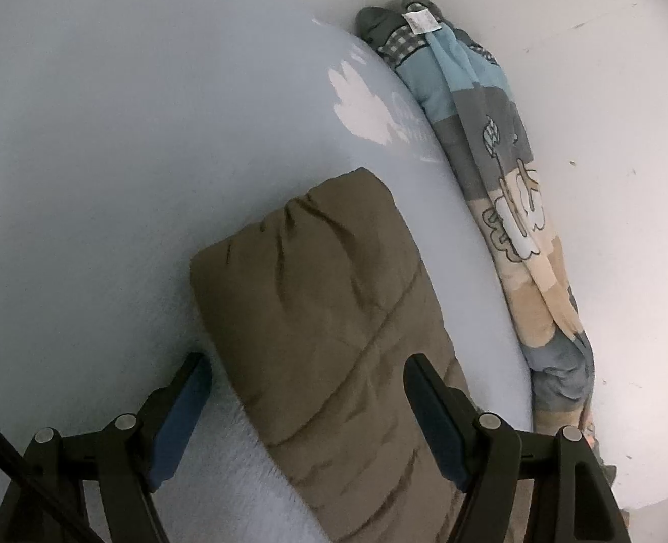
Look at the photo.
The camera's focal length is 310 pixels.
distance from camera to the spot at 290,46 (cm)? 24.7 centimeters
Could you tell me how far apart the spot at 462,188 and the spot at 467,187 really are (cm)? 1.0 centimeters
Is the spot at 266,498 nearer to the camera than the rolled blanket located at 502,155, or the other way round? The spot at 266,498
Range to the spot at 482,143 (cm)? 39.0 centimeters
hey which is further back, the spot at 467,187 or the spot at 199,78 The spot at 467,187
